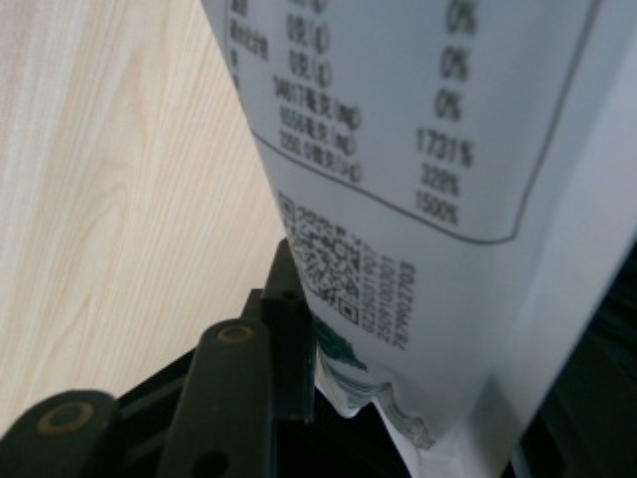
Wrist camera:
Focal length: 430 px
Say which is nearer to the lens: point <208, 389> or point <16, 367>.
point <208, 389>
Going by depth from the camera, is point <168, 182> the nearer one relative to the pouch at <413, 130>?
no
Report the point-to-point distance between the pouch at <413, 130> and point <16, 367>. A rough figure will do.
12 in
Which is more close to camera, point <24, 82> or point <148, 118>?
point <24, 82>
Point <70, 158> closer than point <178, 196>?
yes
